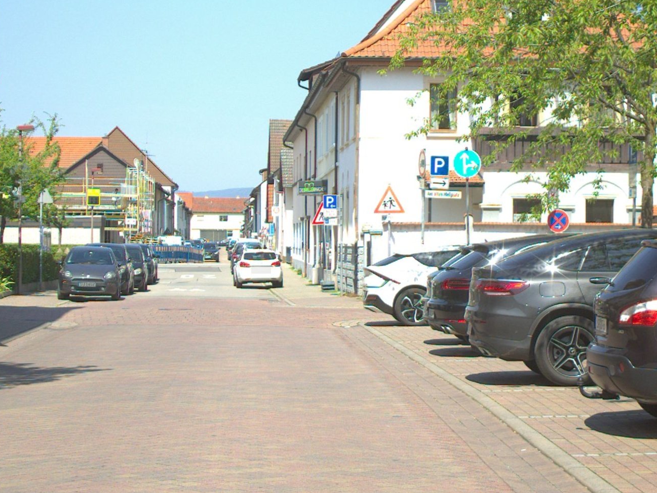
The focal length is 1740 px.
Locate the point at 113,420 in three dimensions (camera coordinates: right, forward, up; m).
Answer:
(-1.80, 14.51, -1.45)

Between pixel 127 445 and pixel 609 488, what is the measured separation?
3.62m

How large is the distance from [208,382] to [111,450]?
5914 mm

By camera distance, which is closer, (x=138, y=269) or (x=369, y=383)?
(x=369, y=383)

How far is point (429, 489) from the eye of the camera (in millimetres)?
11022

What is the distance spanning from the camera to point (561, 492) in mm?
11394

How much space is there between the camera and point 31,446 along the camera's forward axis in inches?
508

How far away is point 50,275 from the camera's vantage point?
53000 millimetres

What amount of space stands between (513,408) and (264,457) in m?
4.20

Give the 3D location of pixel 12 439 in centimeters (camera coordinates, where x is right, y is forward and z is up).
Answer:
(-246, 1348, -150)

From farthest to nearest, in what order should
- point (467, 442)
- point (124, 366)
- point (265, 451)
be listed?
point (124, 366) > point (467, 442) > point (265, 451)

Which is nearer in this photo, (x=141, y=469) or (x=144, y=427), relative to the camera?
(x=141, y=469)

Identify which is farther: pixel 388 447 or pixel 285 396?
pixel 285 396

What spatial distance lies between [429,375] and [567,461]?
8.05 metres

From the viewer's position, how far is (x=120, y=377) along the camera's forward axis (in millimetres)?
19241

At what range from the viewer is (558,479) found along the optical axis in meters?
11.9

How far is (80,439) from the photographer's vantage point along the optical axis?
13259 mm

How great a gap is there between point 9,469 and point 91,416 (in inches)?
139

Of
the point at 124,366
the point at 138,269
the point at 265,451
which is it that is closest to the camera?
the point at 265,451

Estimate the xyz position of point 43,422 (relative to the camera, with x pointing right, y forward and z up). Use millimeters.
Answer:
(-2400, 14584, -1473)

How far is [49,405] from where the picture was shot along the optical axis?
16130 mm

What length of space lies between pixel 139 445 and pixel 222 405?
3.06m

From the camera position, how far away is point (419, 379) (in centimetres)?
1999
